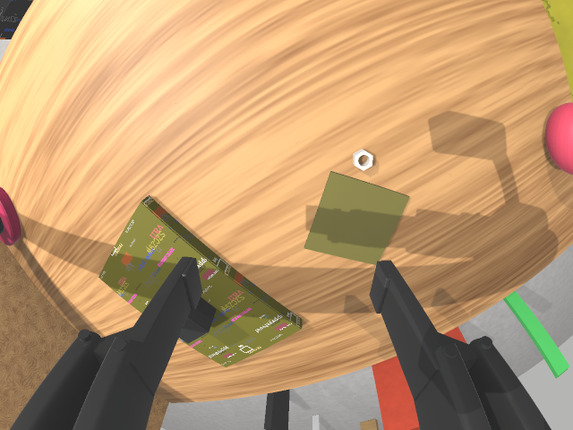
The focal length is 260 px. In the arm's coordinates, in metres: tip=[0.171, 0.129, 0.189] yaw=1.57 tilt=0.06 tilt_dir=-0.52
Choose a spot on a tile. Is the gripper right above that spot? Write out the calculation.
Tile: pixel (354, 219)
Spot straight below the gripper: (291, 201)
Offset right in the picture: about 0.050 m
Offset up in the picture: about -0.011 m
Picture right, in the arm's axes = (cos(yaw), sin(yaw)) = (cos(1.57), sin(1.57)) = (0.001, 1.000)
Picture up, in the arm's axes = (-sin(yaw), cos(yaw)) = (-1.000, 0.001)
Move = offset right * picture right + offset up * picture up = 0.050 * (0.001, 1.000) + (-0.011) * (-1.000, 0.001) = (0.011, 0.050) m
Target = tip + move = (0.171, 0.129) + (0.011, 0.050) = (0.182, 0.179) m
Length of the move = sqrt(0.011^2 + 0.050^2) = 0.051 m
Lined up (within 0.02 m)? 0.051 >= 0.02, so no
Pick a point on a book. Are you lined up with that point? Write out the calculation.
Book: pixel (222, 285)
Spot straight below the gripper: (291, 201)
Offset right in the picture: about -0.058 m
Offset up in the picture: about -0.075 m
Picture right, in the arm's axes = (cos(yaw), sin(yaw)) = (cos(1.57), sin(1.57)) = (0.001, 1.000)
Picture up, in the arm's axes = (-sin(yaw), cos(yaw)) = (-1.000, 0.001)
Move = offset right * picture right + offset up * picture up = -0.058 * (0.001, 1.000) + (-0.075) * (-1.000, 0.001) = (0.075, -0.058) m
Target = tip + move = (0.171, 0.129) + (0.075, -0.058) = (0.246, 0.071) m
Length of the move = sqrt(0.075^2 + (-0.058)^2) = 0.095 m
Lined up (within 0.02 m)? 0.095 >= 0.02, so no
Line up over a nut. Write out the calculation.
Nut: pixel (366, 163)
Spot straight below the gripper: (291, 201)
Offset right in the picture: about 0.053 m
Offset up in the picture: about 0.034 m
Picture right, in the arm's axes = (cos(yaw), sin(yaw)) = (cos(1.57), sin(1.57)) = (0.001, 1.000)
Picture up, in the arm's axes = (-sin(yaw), cos(yaw)) = (-1.000, 0.001)
Move = offset right * picture right + offset up * picture up = 0.053 * (0.001, 1.000) + 0.034 * (-1.000, 0.001) = (-0.034, 0.053) m
Target = tip + move = (0.171, 0.129) + (-0.034, 0.053) = (0.137, 0.182) m
Length of the move = sqrt((-0.034)^2 + 0.053^2) = 0.063 m
Lined up before the move (within 0.02 m)? 0.063 >= 0.02, so no
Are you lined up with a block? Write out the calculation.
Block: pixel (198, 322)
Spot straight below the gripper: (291, 201)
Offset right in the picture: about -0.077 m
Offset up in the picture: about -0.097 m
Picture right, in the arm's axes = (cos(yaw), sin(yaw)) = (cos(1.57), sin(1.57)) = (0.001, 1.000)
Picture up, in the arm's axes = (-sin(yaw), cos(yaw)) = (-1.000, 0.001)
Move = offset right * picture right + offset up * picture up = -0.077 * (0.001, 1.000) + (-0.097) * (-1.000, 0.001) = (0.097, -0.077) m
Target = tip + move = (0.171, 0.129) + (0.097, -0.077) = (0.268, 0.052) m
Length of the move = sqrt(0.097^2 + (-0.077)^2) = 0.124 m
Lined up (within 0.02 m)? 0.124 >= 0.02, so no
